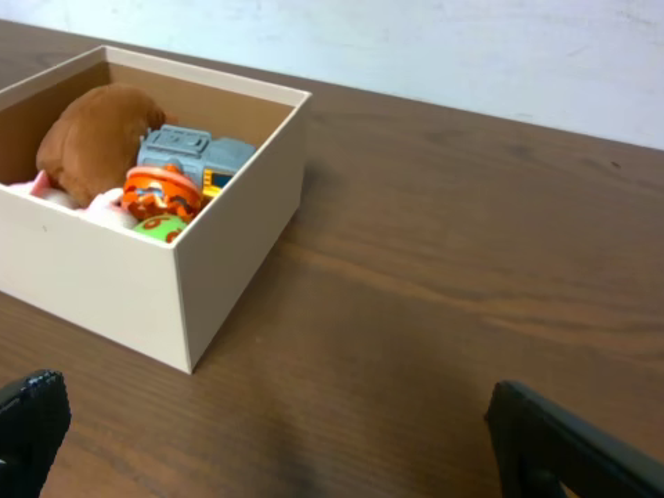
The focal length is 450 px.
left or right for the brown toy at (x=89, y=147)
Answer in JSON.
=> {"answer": "left"}
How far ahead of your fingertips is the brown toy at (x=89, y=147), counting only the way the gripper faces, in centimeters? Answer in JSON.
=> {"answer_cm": 23.0}
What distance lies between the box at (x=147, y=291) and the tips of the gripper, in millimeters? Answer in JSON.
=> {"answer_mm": 144}
